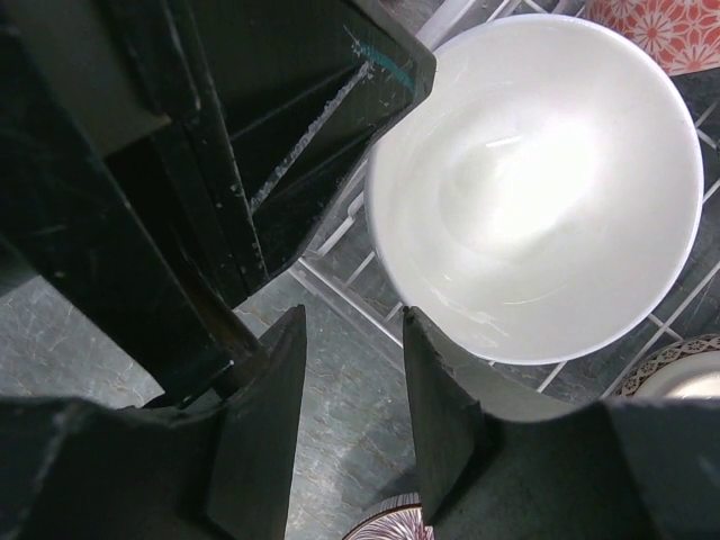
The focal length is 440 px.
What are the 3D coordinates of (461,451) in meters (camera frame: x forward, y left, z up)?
(0.067, -0.016, -0.027)

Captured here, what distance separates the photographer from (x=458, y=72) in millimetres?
149

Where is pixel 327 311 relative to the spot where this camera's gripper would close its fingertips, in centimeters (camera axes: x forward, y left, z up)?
(11.3, 1.7, -0.7)

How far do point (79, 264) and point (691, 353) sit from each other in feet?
0.668

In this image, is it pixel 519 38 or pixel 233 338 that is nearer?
pixel 233 338

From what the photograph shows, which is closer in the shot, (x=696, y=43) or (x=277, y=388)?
(x=277, y=388)

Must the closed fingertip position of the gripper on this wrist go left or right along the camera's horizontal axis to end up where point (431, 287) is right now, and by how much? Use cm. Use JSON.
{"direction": "right", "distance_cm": 3.0}

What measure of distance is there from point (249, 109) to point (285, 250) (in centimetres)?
3.2

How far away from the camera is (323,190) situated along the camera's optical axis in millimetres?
106

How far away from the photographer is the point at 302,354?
0.132 metres

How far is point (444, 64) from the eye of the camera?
14.3 centimetres

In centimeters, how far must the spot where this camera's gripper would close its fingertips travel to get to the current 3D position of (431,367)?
5.8

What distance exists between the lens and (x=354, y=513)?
10.23 inches

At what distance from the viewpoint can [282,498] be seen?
0.328 feet

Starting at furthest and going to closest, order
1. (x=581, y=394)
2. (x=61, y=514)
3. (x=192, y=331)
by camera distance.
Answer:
(x=581, y=394) → (x=192, y=331) → (x=61, y=514)

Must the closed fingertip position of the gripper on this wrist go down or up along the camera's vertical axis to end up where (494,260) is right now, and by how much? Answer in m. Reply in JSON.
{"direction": "up", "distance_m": 0.022}

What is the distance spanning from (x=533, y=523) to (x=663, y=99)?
6.06 inches

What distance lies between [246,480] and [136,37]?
6.1 cm

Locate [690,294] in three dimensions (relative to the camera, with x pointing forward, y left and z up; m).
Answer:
(0.250, -0.190, -0.013)

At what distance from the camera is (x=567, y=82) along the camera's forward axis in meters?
0.157

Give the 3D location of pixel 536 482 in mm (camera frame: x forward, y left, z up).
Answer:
(48, -19, -23)

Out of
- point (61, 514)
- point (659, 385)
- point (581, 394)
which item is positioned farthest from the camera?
point (581, 394)

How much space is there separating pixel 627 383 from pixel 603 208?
0.248ft

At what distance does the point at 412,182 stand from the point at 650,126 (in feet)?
0.282

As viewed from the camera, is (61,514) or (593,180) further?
(593,180)

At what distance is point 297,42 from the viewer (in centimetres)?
7.4

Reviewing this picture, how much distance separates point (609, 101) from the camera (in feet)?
0.516
